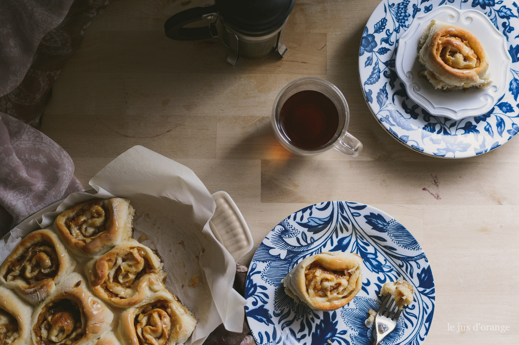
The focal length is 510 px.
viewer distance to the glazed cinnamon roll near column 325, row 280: 55.0 centimeters
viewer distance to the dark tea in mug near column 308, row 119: 59.5 centimeters
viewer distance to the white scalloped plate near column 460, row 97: 59.7 centimeters
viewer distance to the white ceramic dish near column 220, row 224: 57.0 centimeters
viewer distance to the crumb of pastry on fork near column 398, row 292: 57.0 centimeters
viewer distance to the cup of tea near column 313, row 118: 59.5 centimeters
